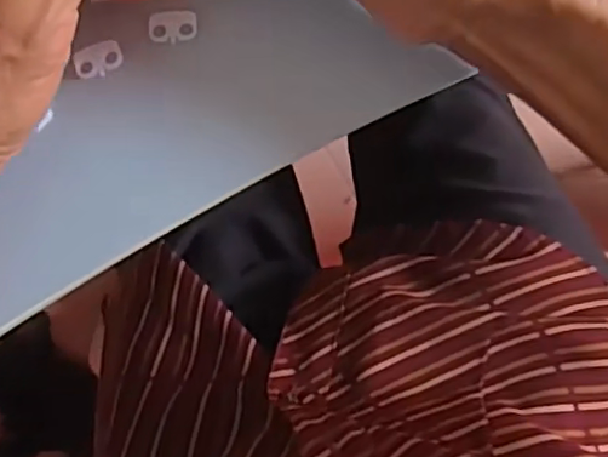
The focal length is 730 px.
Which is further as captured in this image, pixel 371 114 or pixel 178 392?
pixel 178 392

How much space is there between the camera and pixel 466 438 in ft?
1.194

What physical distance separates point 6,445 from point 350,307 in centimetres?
72.3

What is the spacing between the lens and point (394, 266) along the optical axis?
45.5 cm

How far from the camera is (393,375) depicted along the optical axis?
1.340 feet

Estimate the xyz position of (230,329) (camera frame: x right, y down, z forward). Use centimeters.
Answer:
(-4.4, 5.8, 43.6)

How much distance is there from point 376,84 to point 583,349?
219 millimetres

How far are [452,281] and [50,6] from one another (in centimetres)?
31.1

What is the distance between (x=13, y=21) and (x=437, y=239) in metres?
0.339

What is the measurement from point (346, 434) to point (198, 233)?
7.56 inches

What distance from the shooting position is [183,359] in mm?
431

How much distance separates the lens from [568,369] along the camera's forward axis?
413mm

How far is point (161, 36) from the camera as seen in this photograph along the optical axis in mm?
265

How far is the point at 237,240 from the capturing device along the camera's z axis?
0.491 metres

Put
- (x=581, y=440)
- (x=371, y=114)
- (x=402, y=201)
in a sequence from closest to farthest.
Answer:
(x=371, y=114) < (x=581, y=440) < (x=402, y=201)

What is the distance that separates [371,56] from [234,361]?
0.211m

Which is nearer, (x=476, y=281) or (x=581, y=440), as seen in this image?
(x=581, y=440)

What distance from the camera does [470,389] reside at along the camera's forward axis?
406 millimetres

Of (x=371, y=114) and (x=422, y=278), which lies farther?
(x=422, y=278)

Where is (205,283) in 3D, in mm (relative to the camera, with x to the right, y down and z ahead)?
(-62, 32, 454)

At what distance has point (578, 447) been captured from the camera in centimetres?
38.2

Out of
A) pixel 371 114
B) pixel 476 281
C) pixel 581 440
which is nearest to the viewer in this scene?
pixel 371 114

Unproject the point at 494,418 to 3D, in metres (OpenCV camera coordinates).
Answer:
(0.092, 0.091, 0.381)
